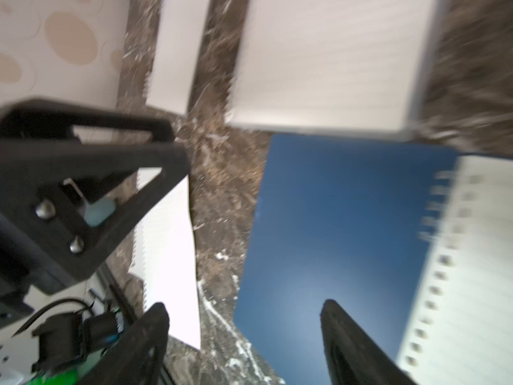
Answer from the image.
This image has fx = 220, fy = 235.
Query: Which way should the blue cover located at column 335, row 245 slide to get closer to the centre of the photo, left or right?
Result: left
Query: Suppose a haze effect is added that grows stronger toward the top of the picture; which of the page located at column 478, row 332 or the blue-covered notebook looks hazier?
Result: the blue-covered notebook
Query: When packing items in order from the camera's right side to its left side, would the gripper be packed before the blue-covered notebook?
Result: no
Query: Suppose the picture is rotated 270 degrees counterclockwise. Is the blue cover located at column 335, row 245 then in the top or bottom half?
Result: bottom
